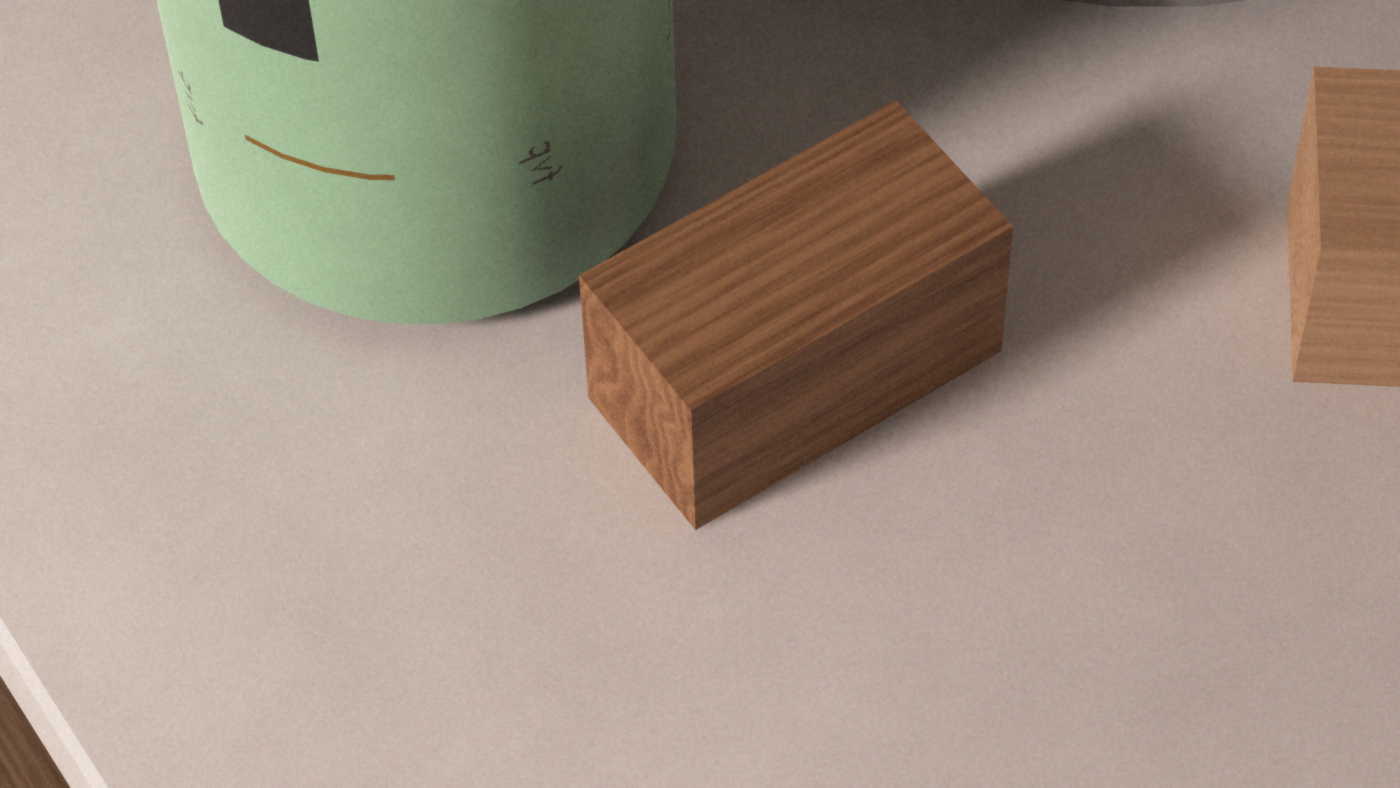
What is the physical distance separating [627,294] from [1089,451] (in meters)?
0.087

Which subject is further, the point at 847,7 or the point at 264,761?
the point at 847,7

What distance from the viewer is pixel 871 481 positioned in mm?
605

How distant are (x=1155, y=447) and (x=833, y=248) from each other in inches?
2.68

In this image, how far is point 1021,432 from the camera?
2.003 feet

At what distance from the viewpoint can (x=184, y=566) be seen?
23.55 inches

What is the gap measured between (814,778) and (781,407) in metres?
0.062

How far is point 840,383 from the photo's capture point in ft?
1.948

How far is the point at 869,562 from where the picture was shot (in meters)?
0.596

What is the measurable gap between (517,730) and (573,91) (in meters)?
0.105

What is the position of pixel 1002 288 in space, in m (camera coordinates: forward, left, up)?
(0.604, -0.052, 0.018)

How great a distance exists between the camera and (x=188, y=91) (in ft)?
1.965

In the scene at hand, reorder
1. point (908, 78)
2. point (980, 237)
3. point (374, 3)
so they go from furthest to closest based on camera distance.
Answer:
point (908, 78) > point (980, 237) > point (374, 3)

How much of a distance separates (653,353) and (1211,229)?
11.7 centimetres

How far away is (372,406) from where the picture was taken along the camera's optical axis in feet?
2.021

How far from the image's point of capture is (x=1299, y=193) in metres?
0.618

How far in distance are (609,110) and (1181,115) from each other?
4.61 inches

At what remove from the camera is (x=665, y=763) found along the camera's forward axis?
1.888 feet

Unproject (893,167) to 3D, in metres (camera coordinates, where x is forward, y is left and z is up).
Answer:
(0.598, -0.033, 0.038)

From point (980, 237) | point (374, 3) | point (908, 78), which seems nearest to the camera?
point (374, 3)

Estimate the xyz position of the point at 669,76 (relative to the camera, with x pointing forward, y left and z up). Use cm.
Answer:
(62.0, 0.5, 5.6)

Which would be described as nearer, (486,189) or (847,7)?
(486,189)

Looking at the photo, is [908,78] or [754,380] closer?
[754,380]
